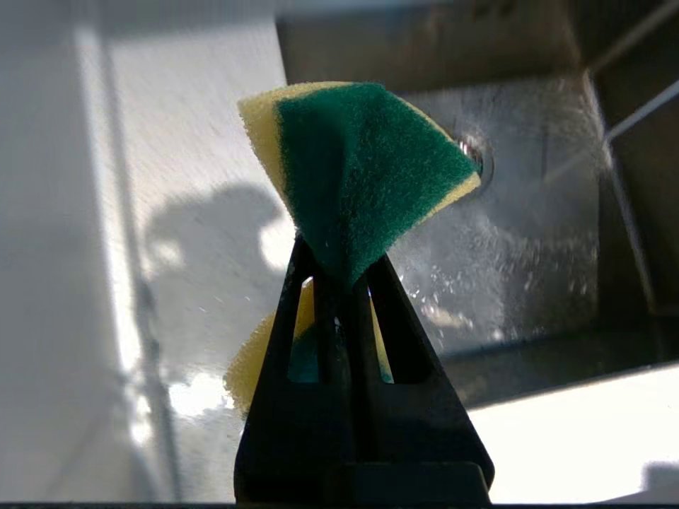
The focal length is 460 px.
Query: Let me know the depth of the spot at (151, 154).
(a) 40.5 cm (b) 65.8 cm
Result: (a) 40.5 cm
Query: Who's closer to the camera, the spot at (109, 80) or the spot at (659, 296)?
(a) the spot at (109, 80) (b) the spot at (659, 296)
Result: (a) the spot at (109, 80)
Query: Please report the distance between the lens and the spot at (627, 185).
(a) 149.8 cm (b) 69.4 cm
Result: (b) 69.4 cm
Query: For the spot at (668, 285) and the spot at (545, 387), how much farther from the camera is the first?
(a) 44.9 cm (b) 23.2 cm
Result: (b) 23.2 cm
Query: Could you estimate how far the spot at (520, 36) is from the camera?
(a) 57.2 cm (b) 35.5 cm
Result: (a) 57.2 cm
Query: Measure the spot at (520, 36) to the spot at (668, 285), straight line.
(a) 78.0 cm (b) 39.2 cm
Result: (b) 39.2 cm
